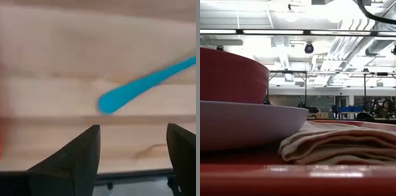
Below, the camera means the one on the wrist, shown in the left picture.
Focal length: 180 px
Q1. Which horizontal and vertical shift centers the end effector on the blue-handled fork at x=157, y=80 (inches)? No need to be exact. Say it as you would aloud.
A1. right by one inch; up by one inch

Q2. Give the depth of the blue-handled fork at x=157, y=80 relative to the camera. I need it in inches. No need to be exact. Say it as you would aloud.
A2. six inches

